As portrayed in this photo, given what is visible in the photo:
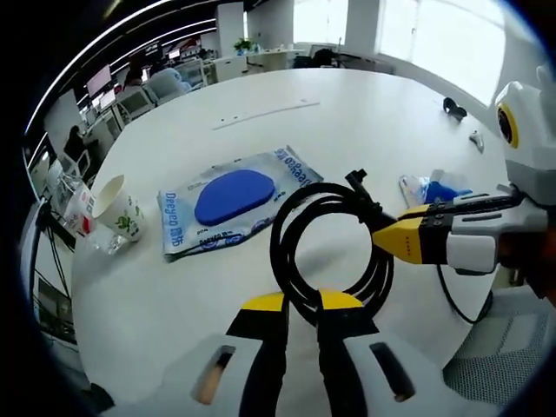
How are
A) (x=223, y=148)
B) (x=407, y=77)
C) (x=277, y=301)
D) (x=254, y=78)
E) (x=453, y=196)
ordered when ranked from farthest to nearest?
(x=407, y=77) → (x=254, y=78) → (x=223, y=148) → (x=453, y=196) → (x=277, y=301)

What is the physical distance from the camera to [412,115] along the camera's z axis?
465 millimetres

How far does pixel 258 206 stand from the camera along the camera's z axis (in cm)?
22.6

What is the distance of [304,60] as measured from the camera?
1885 mm

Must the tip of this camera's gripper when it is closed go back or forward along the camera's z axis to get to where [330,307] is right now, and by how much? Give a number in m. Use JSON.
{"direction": "back", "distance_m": 0.042}

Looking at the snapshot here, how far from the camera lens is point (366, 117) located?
1.323ft

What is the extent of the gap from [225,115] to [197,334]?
471mm

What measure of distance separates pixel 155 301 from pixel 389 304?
0.263 meters

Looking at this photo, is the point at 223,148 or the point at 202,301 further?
the point at 223,148

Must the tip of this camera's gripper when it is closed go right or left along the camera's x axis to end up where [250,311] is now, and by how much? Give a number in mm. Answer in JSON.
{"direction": "left", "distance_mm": 20}

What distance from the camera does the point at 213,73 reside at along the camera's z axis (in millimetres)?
2040

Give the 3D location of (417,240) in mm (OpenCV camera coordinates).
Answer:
(71, 15, 91)

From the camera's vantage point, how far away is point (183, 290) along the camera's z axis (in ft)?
0.536

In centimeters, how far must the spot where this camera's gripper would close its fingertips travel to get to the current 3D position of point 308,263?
6.5

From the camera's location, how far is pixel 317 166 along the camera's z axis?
0.277 m

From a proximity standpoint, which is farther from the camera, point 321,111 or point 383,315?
point 321,111

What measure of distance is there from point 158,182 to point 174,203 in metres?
0.102

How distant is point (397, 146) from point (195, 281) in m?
0.421

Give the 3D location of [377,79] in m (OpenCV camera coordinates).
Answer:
(0.480, -0.797, 0.792)

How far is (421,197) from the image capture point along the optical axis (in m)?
0.202

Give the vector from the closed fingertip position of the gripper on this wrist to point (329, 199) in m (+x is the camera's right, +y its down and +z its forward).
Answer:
(0.029, -0.062, 0.020)

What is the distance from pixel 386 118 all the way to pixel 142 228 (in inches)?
23.25

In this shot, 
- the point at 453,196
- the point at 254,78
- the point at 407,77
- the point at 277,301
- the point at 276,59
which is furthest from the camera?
the point at 276,59

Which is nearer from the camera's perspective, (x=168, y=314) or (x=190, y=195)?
(x=168, y=314)

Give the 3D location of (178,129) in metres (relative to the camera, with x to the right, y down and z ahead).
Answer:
(-0.324, -0.234, 0.389)

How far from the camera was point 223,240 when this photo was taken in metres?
0.196

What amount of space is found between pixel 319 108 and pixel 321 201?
388 mm
